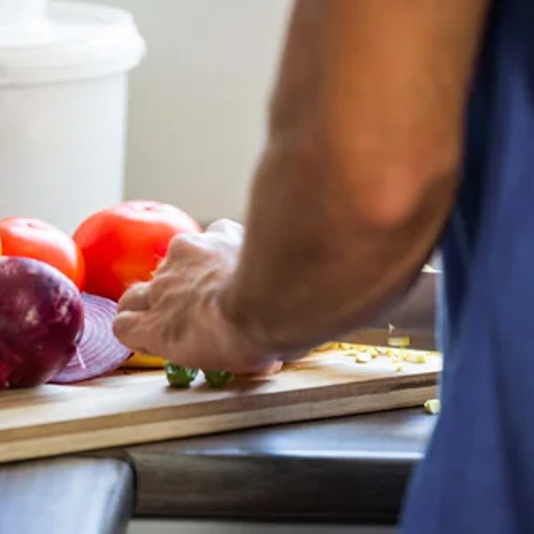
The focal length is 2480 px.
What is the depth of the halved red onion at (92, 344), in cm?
141.9
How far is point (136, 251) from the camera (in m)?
1.550
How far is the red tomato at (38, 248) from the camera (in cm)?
152.6
